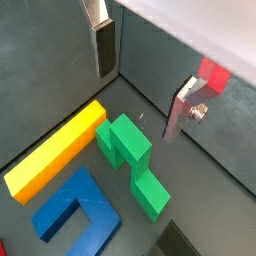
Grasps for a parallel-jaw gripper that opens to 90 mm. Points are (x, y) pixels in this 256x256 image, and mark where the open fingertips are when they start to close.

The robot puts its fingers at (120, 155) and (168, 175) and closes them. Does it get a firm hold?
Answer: No

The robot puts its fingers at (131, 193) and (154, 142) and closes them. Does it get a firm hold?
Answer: Yes

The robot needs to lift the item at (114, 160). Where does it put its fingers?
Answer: [[104, 157], [158, 149]]

